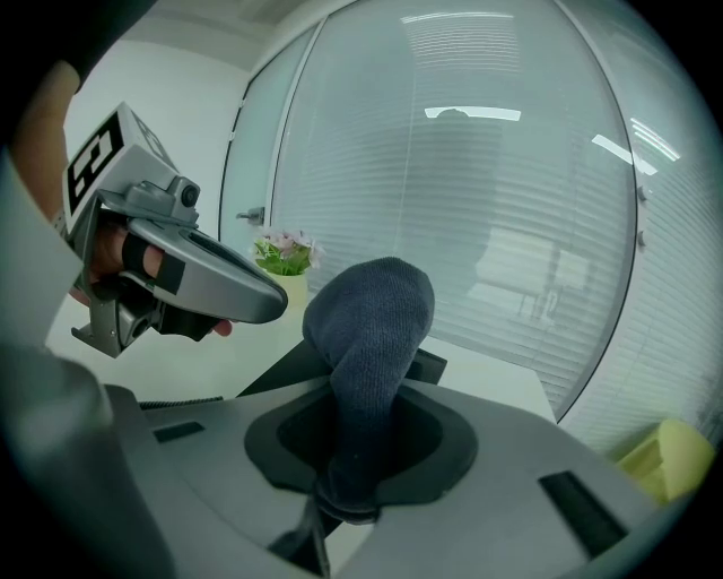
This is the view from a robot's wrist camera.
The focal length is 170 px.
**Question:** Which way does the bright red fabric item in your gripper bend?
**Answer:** The fabric item in your gripper is dark blue-grey, not bright red.

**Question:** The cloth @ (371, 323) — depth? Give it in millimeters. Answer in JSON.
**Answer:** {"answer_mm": 85}

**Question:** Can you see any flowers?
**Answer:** Yes, there are pale pink flowers with green leaves on the table.

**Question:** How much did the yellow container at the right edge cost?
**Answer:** I can't tell from the photo what the yellow container cost.

